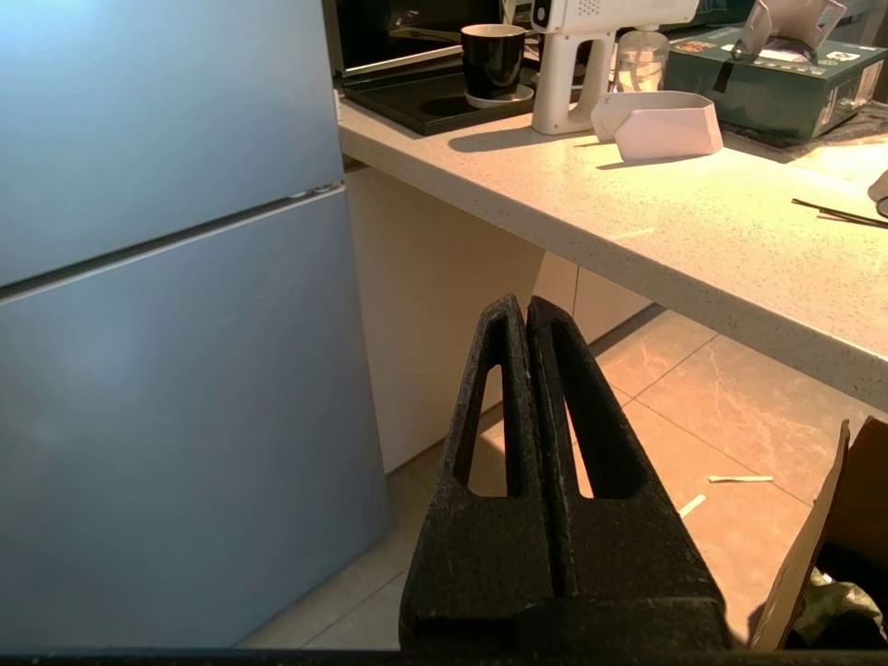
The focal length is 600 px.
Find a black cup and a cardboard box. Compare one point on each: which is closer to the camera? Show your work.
Black cup: pixel (494, 40), depth ≈ 81.8 cm
Cardboard box: pixel (782, 95), depth ≈ 74.0 cm
Depths: 74.0 < 81.8
Closer: cardboard box
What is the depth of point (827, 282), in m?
0.513
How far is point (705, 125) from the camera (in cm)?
72.1
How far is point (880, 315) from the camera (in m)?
0.473
